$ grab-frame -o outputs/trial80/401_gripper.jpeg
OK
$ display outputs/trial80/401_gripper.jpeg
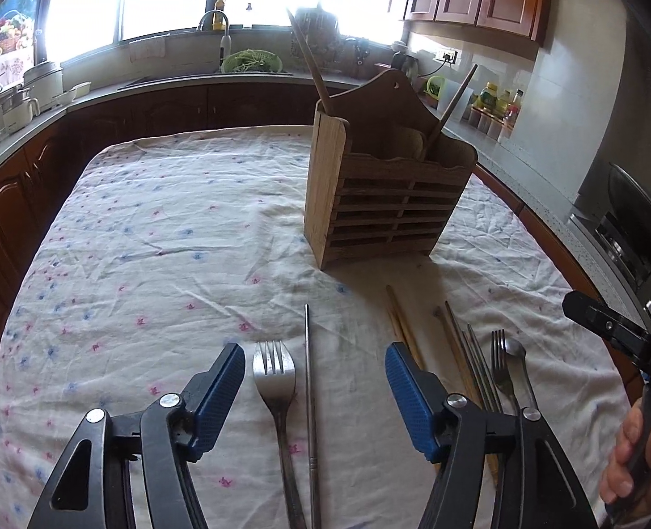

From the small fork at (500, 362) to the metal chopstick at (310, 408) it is 184 mm.
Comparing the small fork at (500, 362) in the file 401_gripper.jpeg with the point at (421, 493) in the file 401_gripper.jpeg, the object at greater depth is the small fork at (500, 362) in the file 401_gripper.jpeg.
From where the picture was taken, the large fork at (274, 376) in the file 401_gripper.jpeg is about 168 mm away.
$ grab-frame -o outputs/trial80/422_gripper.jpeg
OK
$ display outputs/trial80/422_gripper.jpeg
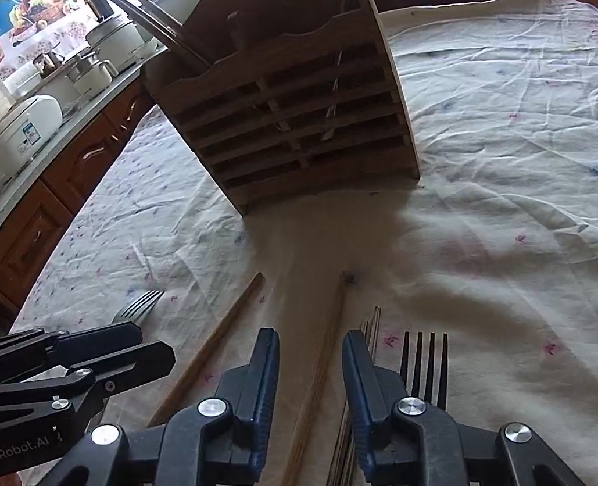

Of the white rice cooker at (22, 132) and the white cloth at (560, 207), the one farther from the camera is the white rice cooker.
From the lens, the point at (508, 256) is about 158 mm away.
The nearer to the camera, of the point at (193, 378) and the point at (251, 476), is the point at (251, 476).
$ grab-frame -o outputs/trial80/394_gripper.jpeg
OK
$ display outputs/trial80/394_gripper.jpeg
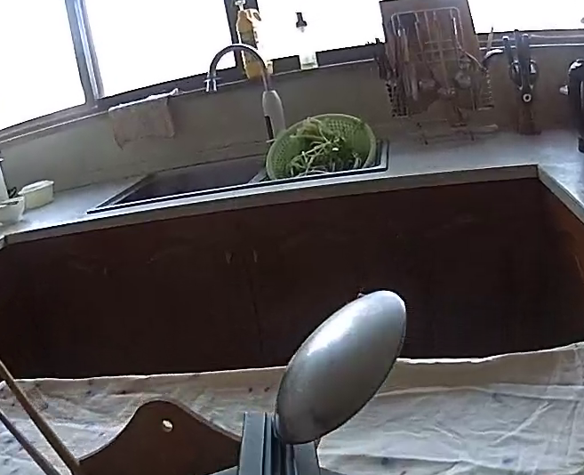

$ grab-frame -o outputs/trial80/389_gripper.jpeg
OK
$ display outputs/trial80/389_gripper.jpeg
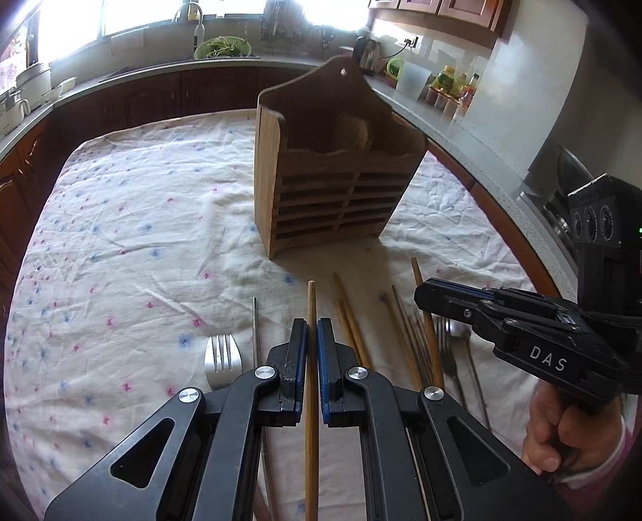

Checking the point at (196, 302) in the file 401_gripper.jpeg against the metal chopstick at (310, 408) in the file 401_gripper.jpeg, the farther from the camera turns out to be the point at (196, 302) in the file 401_gripper.jpeg.
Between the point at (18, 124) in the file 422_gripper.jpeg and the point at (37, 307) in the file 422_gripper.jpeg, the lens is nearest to the point at (37, 307) in the file 422_gripper.jpeg.
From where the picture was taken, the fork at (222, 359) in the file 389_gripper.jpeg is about 169 mm away.
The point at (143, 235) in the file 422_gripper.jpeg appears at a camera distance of 324 mm.
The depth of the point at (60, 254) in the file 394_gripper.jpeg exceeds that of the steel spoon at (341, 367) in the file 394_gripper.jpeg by 1310 mm.
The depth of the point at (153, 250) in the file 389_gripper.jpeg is 218 mm.
